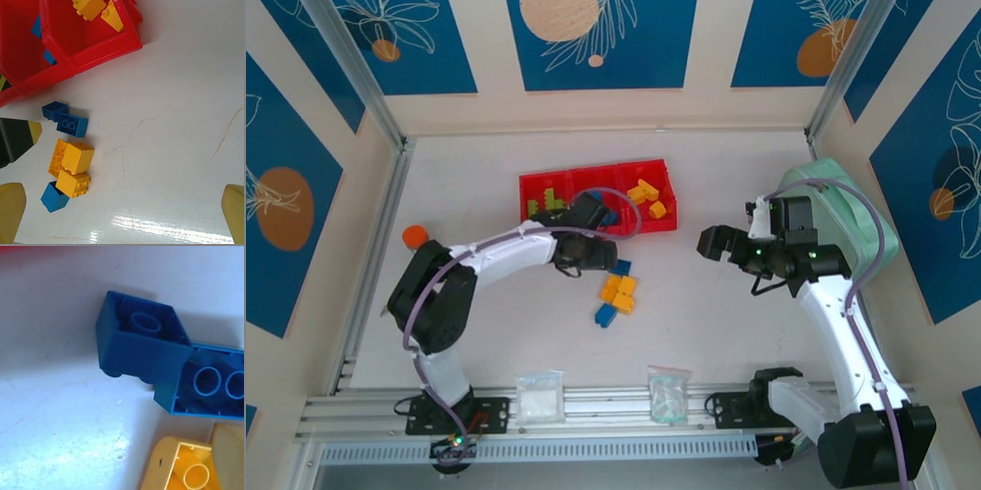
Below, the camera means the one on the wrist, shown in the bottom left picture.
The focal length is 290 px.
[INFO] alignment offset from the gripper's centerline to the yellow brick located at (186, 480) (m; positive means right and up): 0.040, -0.045
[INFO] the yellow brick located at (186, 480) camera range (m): 0.131
